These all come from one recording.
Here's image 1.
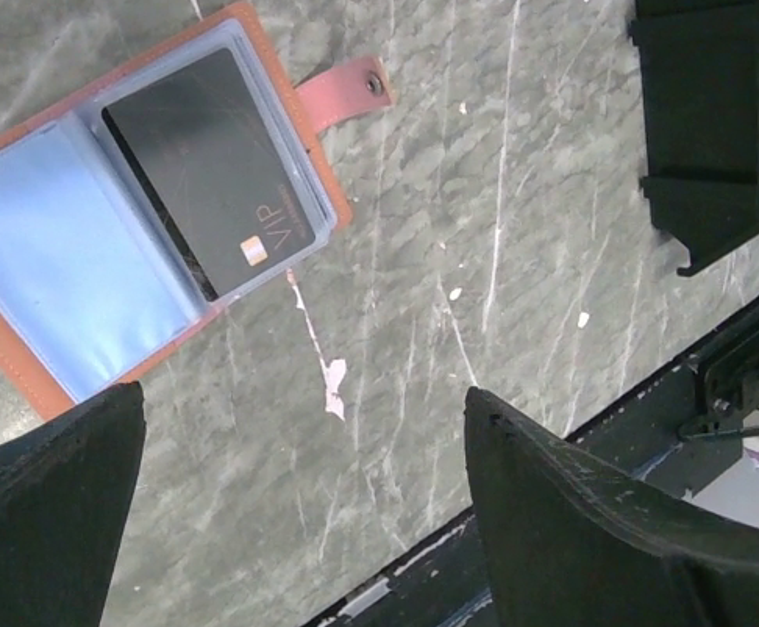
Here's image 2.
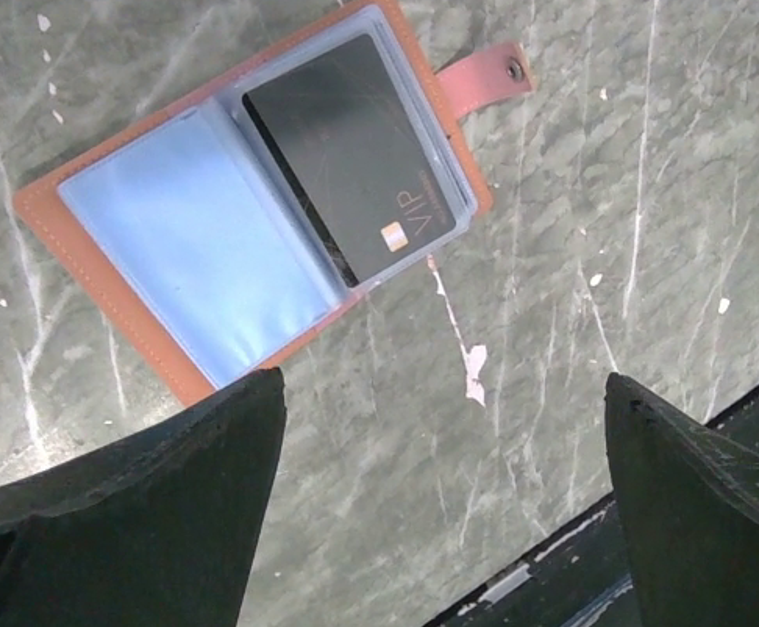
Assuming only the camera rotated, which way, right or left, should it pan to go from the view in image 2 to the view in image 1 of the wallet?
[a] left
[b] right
[b]

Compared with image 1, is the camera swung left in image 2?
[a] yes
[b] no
[a]

